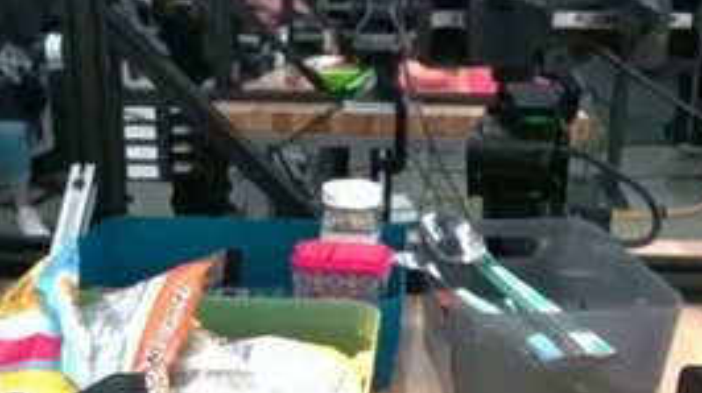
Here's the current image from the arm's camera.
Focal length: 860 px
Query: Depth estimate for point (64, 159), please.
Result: 766 millimeters
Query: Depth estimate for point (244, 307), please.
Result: 536 millimeters
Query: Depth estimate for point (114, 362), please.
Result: 364 millimeters
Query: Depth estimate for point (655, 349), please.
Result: 495 millimeters
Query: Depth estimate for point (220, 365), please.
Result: 378 millimeters
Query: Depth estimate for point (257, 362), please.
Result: 383 millimeters
